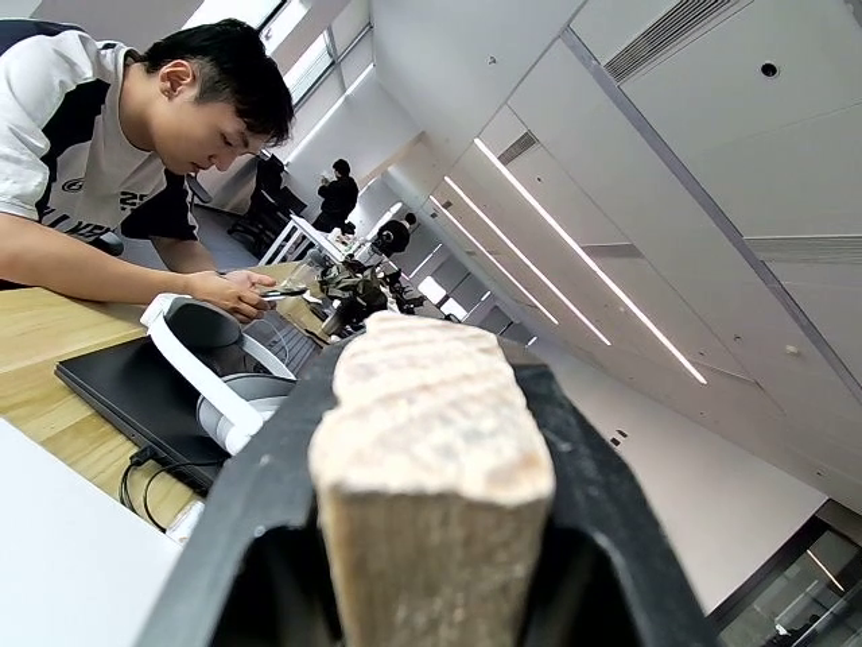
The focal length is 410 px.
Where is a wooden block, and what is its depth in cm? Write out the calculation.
Location: (428, 458)
Edges: (314, 479), (552, 479)
Span in the image = 552 - 314 = 238 px
Real span ≈ 3.3 cm
Distance from the camera = focal length × real span / span in the image = 410 × 3.3 / 238 = 5.7 cm
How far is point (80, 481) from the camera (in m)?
0.36
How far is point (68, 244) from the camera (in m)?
0.54
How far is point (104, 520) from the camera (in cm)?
35.1
